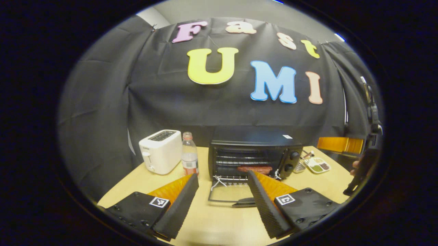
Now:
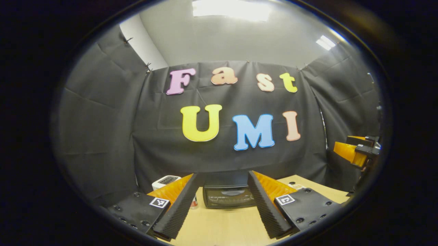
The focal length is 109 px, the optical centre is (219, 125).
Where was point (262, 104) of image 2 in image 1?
[284, 58]
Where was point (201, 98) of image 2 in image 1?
[213, 42]
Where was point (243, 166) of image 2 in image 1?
[259, 121]
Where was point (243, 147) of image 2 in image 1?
[262, 97]
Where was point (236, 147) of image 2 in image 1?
[253, 96]
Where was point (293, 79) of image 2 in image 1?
[314, 47]
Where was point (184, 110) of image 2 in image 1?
[192, 53]
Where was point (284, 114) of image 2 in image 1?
[307, 73]
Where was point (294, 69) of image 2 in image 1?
[315, 41]
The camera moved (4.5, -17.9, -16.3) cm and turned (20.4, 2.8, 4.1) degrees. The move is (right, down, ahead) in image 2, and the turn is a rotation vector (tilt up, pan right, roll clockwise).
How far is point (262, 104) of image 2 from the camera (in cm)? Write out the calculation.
In image 1: (284, 58)
Lens distortion: too large to triangulate
Estimated depth ≈ 94.7 cm
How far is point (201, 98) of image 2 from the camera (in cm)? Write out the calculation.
In image 1: (213, 42)
Lens distortion: too large to triangulate
Estimated depth ≈ 97.5 cm
